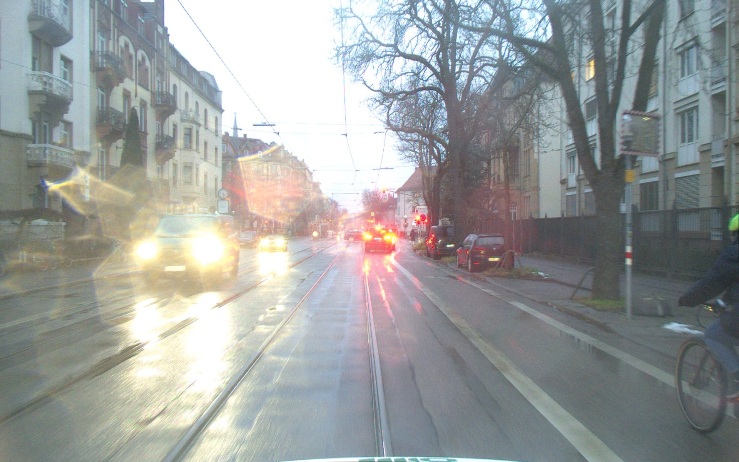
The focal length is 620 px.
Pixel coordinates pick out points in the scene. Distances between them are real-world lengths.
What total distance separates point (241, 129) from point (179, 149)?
32120 millimetres

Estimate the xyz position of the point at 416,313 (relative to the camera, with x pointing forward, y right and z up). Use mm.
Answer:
(11502, 753, -1528)

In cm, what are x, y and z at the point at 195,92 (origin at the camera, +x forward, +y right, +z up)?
(6345, -1834, 1306)

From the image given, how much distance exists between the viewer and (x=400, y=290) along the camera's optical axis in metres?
15.7

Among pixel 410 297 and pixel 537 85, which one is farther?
pixel 537 85

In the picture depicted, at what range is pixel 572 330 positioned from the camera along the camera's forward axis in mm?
9866

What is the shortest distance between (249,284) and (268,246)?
92.3ft

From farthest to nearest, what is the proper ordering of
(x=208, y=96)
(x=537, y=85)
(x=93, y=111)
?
(x=208, y=96), (x=93, y=111), (x=537, y=85)

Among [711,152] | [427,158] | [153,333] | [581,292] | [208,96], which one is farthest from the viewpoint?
[208,96]

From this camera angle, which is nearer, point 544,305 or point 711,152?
point 544,305

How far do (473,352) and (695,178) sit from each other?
24.3 m

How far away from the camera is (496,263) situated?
23.9 meters

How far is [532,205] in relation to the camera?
54989 millimetres

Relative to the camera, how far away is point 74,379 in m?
6.44

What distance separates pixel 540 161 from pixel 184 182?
32.7 metres

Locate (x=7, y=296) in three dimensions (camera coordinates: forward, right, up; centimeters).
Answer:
(1466, -869, -155)

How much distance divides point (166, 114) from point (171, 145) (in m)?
2.69

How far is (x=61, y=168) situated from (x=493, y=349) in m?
30.1

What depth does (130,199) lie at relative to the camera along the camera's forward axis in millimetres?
31975

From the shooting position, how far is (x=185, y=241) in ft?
55.5

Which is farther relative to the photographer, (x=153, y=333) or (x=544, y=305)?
(x=544, y=305)

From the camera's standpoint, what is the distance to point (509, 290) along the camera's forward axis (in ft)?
56.2

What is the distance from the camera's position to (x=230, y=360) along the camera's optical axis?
735 cm
